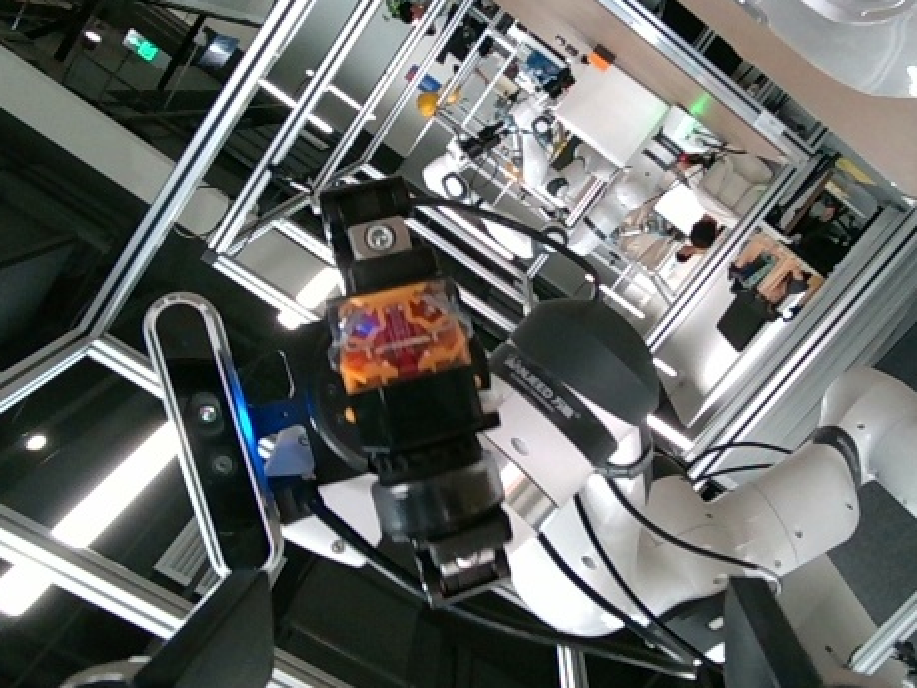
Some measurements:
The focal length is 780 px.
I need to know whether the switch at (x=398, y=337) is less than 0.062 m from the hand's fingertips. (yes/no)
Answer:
no
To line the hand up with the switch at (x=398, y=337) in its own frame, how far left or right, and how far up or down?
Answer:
left by 0.045 m; up by 0.037 m
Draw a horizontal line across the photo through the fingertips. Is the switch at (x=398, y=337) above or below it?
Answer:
above
